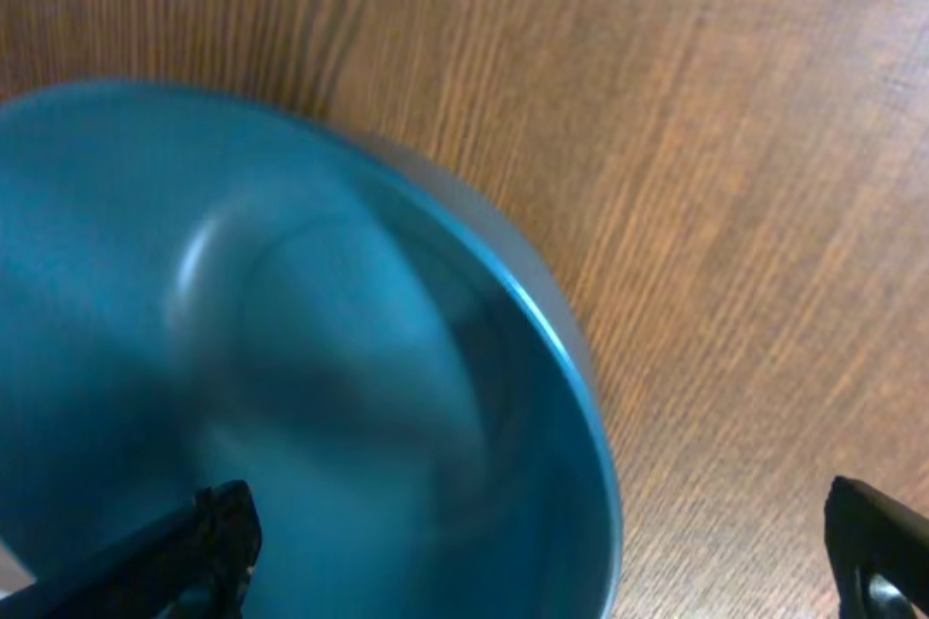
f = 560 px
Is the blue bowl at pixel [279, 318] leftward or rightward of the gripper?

Left.

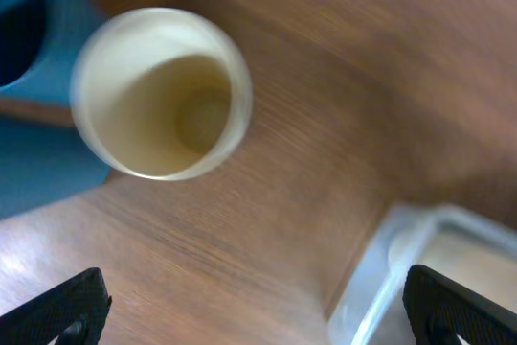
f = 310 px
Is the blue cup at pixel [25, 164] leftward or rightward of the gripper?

Left.

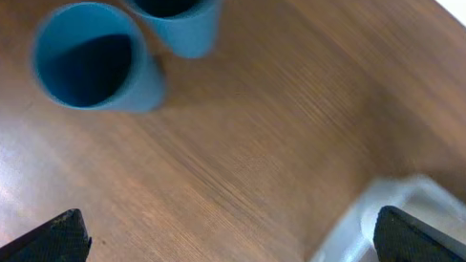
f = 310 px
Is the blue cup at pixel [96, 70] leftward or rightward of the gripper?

Left.

